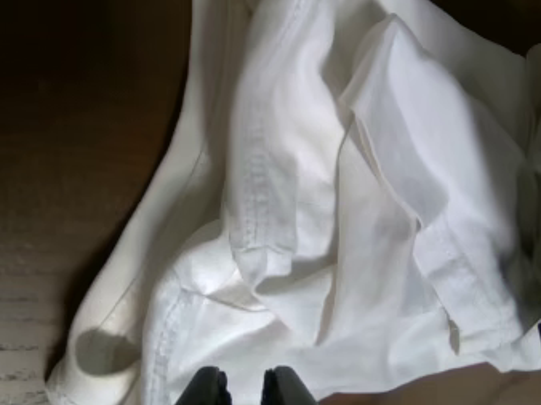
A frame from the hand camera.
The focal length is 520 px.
How far should the end effector advance along its axis to be level with the white garment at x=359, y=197 (inches)? Roughly is fine. ~4 in.
Is the white garment sitting left or right of the fingertips? Right.
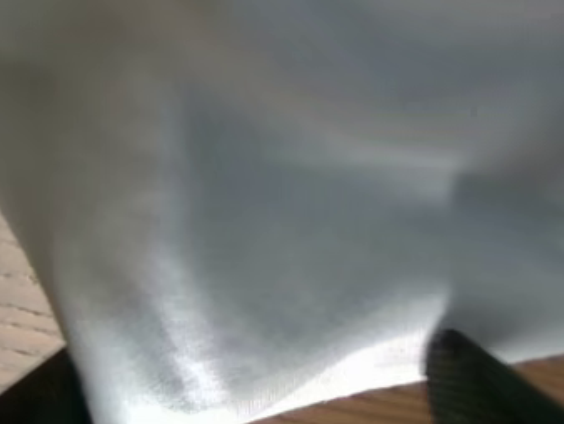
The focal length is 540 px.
Is the white cloth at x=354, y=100 sitting left or right of the fingertips? Right.
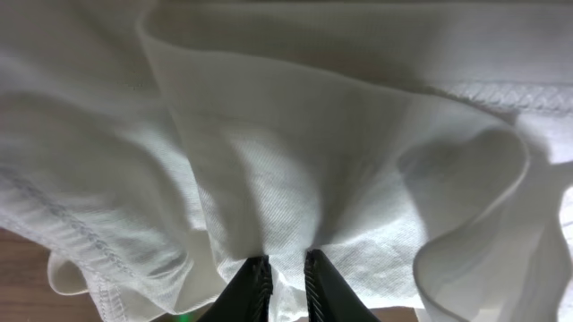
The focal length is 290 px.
Is the garment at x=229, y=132 sitting left or right of the fingertips? Left.
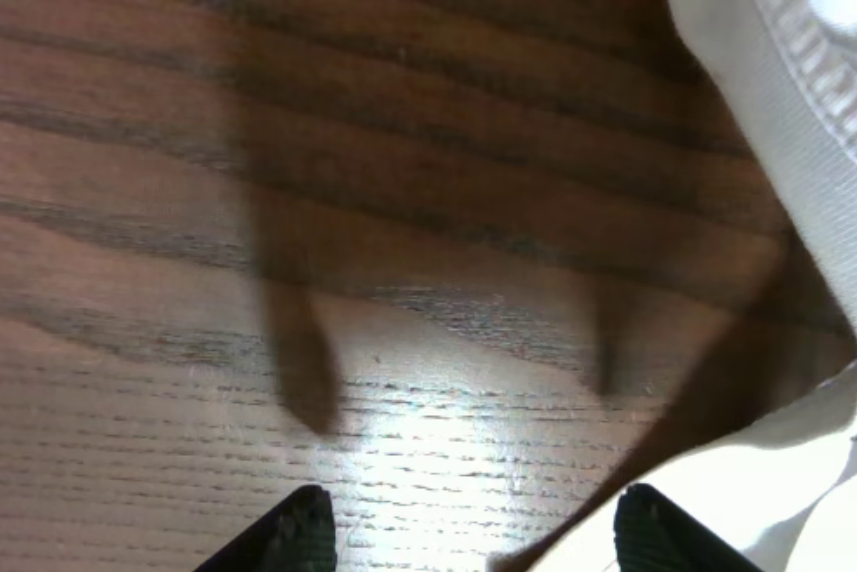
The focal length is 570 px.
Is the white garment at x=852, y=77 sitting left or right of the fingertips? Right.
